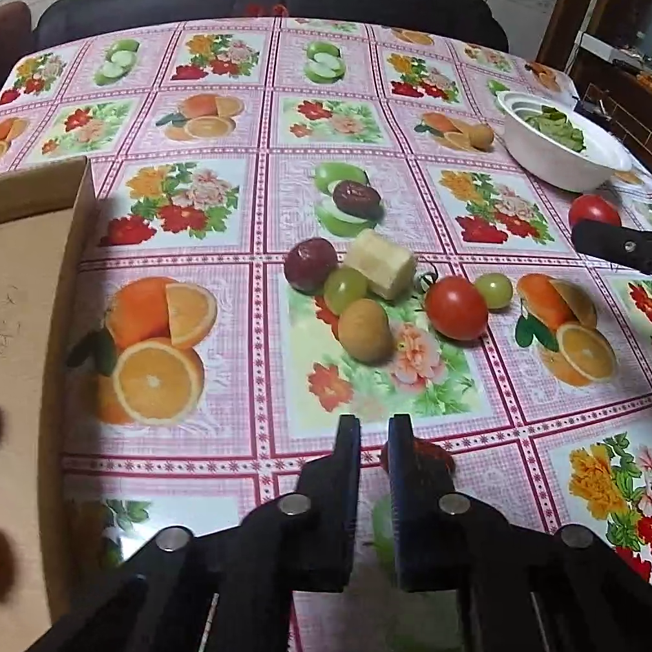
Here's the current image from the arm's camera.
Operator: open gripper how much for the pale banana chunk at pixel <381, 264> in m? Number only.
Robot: 0.027
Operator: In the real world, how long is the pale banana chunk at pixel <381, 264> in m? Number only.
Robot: 0.040
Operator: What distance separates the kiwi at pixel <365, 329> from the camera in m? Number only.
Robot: 0.184
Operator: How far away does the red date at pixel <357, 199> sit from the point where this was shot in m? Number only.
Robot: 0.252
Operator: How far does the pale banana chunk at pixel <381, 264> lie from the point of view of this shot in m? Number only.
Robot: 0.204
